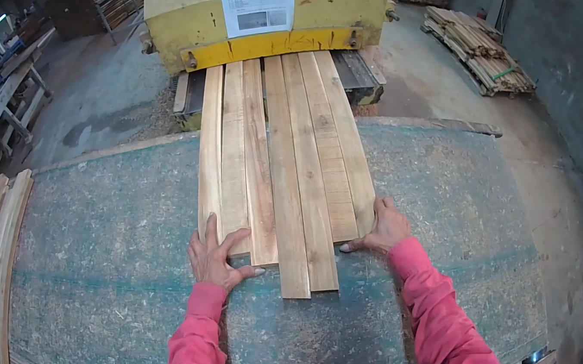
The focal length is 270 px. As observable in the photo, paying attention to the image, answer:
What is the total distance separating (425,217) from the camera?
0.556 m

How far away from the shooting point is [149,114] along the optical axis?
6.217ft

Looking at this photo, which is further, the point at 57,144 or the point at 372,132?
the point at 57,144

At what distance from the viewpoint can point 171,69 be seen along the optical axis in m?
0.768

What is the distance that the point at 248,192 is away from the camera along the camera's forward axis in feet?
1.831

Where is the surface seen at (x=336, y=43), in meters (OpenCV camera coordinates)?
(0.157, -0.484, 0.822)

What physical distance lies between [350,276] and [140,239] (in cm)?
47.2

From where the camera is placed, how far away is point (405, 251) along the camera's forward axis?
41.4cm

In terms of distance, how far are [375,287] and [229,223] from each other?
1.060ft

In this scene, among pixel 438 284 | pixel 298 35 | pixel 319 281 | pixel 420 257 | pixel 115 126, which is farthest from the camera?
pixel 115 126

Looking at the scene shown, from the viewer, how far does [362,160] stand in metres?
0.593

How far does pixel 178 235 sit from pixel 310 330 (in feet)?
1.129

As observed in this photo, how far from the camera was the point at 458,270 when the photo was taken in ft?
1.596

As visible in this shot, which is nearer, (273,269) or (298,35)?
(273,269)

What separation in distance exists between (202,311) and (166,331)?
15.1 cm

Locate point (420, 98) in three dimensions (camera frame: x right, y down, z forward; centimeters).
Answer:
(105.7, -71.1, 193.2)

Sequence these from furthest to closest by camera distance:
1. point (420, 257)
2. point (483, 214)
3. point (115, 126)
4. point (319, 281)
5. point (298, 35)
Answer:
point (115, 126)
point (298, 35)
point (483, 214)
point (319, 281)
point (420, 257)

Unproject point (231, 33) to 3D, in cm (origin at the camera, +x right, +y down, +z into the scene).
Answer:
(-17.9, -47.0, 72.1)

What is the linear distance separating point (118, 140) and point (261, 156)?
68.77 inches

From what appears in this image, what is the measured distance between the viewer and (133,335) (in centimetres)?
41.6

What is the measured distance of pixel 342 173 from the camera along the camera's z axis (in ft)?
1.902

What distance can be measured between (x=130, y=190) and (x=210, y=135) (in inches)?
10.00

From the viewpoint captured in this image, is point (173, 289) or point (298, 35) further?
point (298, 35)
